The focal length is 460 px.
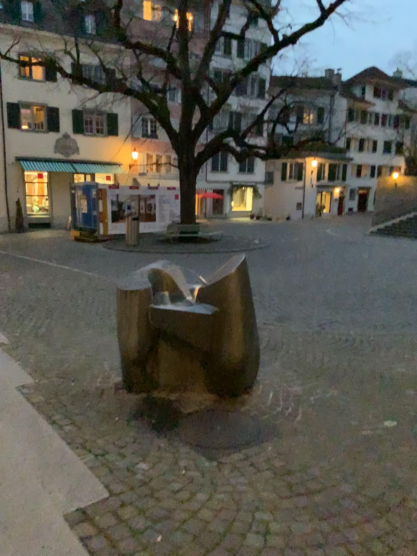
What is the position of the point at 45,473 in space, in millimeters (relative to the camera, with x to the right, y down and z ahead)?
(-855, 1064, 2434)

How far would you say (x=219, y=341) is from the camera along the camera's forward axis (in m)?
3.67

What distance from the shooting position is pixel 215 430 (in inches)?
129

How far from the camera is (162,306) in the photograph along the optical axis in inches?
147

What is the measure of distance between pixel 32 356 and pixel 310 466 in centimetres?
295

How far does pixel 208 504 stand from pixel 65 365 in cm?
253

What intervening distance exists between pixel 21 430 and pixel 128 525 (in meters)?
1.16

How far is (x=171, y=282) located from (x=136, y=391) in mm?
996

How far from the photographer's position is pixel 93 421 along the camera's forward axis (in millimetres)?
3225

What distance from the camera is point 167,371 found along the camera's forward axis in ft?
12.6

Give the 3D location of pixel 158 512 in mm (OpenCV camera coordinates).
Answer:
(-235, 1151, 2205)

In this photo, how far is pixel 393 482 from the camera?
8.57ft

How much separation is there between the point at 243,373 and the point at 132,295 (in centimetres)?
110

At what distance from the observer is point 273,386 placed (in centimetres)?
419

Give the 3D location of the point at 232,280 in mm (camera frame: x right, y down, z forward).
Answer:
(199, 67, 3707)

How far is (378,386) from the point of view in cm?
422

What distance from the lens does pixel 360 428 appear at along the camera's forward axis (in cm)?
336

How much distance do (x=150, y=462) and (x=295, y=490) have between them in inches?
33.2
